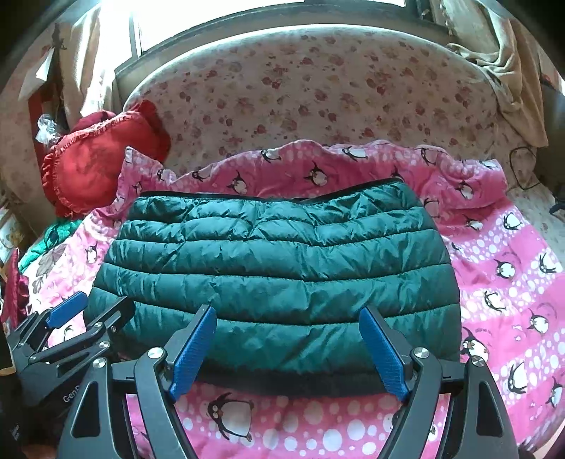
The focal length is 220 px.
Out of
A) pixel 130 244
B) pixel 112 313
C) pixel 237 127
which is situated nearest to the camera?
pixel 112 313

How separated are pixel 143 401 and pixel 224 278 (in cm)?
14.5

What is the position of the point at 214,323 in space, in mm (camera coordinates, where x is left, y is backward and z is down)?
(40, -115, 43)

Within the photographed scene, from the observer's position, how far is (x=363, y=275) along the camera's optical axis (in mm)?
193

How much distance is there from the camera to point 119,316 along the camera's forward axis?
11.9cm

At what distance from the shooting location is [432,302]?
0.160 m

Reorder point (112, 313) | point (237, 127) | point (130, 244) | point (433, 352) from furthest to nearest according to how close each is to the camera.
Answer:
point (237, 127), point (130, 244), point (433, 352), point (112, 313)

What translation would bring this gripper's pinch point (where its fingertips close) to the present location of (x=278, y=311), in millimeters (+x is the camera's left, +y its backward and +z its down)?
(6, -42, 14)

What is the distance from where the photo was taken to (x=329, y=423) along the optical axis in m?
0.154

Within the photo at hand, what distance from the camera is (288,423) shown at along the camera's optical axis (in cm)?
16.0

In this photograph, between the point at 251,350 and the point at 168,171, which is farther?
the point at 168,171

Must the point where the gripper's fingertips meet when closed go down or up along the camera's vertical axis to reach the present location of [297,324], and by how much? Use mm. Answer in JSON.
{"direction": "down", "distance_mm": 24}

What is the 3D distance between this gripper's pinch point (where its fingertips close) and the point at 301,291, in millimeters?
54

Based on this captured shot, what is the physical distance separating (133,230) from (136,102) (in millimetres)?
582

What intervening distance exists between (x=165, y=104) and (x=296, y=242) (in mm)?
625

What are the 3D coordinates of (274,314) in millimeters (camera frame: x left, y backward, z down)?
(8, -170, 52)

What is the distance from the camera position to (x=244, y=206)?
27.3 cm

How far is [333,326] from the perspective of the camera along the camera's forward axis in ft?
0.540

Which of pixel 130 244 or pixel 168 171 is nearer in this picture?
pixel 130 244

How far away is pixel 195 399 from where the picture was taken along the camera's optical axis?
0.588ft

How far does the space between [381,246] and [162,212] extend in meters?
0.282

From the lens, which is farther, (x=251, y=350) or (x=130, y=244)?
(x=130, y=244)

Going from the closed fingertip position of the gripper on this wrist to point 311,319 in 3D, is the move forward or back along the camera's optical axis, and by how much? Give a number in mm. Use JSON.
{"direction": "forward", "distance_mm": 39}

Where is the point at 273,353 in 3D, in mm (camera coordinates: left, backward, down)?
(8, -154, 80)

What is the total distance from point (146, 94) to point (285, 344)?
795 mm

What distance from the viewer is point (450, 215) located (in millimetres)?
380

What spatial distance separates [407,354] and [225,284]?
0.501ft
